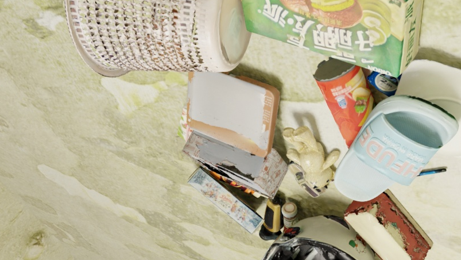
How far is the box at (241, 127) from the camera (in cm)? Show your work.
Opposite edges: (242, 76), (242, 185)
Real size across the line of sight ≈ 20.3 cm
Apparent size = 185 − 76 = 109 px
Focal length ≈ 530 px
Depth = focal length × real size / apparent size = 530 × 20.3 / 109 = 98.7 cm
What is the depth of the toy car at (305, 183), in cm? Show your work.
Opposite edges: (288, 163), (325, 191)
Real size across the line of sight ≈ 9.0 cm
Apparent size = √((325 − 288)² + (191 − 163)²) = 46 px
Depth = focal length × real size / apparent size = 530 × 9.0 / 46 = 103.7 cm
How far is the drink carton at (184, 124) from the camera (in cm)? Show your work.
Opposite edges: (182, 107), (187, 140)
Real size across the line of sight ≈ 6.9 cm
Apparent size = √((187 − 182)² + (140 − 107)²) = 33 px
Depth = focal length × real size / apparent size = 530 × 6.9 / 33 = 110.8 cm
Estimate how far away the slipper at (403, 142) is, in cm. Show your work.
Opposite edges: (431, 102), (346, 197)
Real size across the line of sight ≈ 17.9 cm
Apparent size = √((431 − 346)² + (197 − 102)²) = 127 px
Depth = focal length × real size / apparent size = 530 × 17.9 / 127 = 74.7 cm
